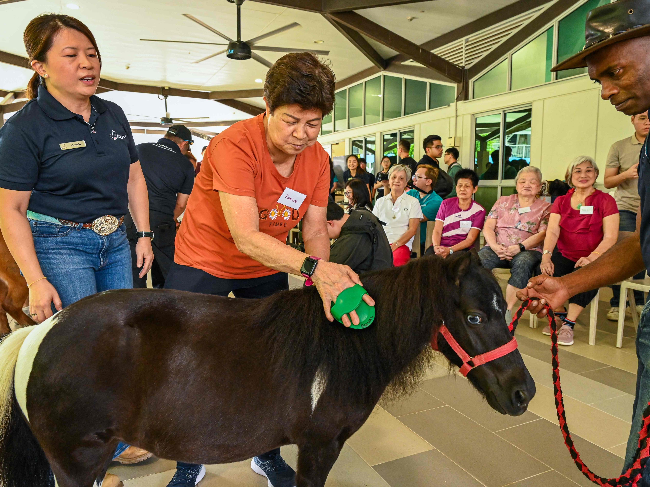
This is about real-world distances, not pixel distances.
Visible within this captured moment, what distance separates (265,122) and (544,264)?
327 centimetres

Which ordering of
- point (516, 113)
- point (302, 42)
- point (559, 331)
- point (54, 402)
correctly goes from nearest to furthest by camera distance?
point (54, 402)
point (559, 331)
point (516, 113)
point (302, 42)

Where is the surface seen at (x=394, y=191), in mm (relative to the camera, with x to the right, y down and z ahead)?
(840, -634, 5395)

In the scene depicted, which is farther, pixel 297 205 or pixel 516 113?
pixel 516 113

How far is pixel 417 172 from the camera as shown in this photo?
5.70 metres

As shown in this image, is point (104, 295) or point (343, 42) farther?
point (343, 42)

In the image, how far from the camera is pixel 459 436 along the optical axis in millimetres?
2350

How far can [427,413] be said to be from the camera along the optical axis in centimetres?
264

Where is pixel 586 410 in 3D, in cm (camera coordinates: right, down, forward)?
(157, 100, 265)

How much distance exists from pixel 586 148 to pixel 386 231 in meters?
3.93

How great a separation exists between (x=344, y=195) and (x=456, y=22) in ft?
14.2

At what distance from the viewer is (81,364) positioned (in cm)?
118

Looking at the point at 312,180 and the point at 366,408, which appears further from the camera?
the point at 312,180

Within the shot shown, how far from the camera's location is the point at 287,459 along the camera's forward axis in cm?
214

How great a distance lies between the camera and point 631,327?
168 inches

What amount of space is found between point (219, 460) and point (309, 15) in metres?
8.81

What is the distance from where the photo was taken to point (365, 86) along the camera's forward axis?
12564 millimetres

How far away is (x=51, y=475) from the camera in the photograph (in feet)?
4.57

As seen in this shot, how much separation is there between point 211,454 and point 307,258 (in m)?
0.61

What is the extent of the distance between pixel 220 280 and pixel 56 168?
2.24 feet

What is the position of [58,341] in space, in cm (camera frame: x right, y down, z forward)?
(-70, 26, 120)

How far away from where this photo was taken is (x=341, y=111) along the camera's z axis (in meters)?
14.0

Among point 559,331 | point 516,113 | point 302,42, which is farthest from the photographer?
point 302,42
